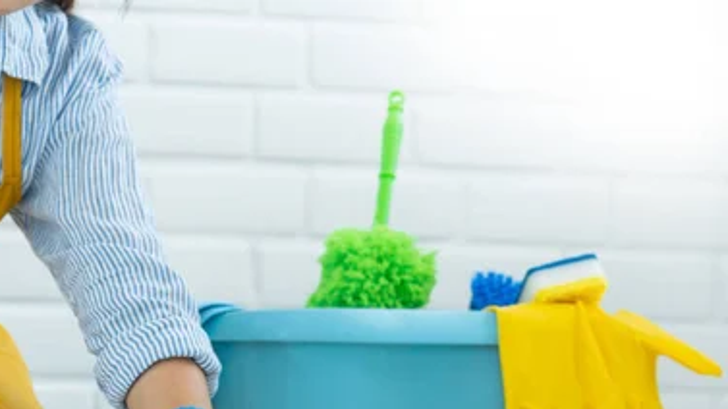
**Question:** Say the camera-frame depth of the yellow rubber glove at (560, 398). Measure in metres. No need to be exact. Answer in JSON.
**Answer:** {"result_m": 2.46}

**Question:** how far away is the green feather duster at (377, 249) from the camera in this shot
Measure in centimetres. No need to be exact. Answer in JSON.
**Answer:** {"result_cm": 253}

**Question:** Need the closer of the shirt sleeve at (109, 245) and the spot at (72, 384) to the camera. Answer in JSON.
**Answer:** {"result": "shirt sleeve at (109, 245)"}

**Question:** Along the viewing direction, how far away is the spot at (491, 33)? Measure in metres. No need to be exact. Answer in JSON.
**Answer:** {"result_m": 2.90}

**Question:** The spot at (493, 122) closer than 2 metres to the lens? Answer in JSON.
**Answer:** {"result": false}

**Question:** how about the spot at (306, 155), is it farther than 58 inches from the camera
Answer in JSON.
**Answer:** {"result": true}

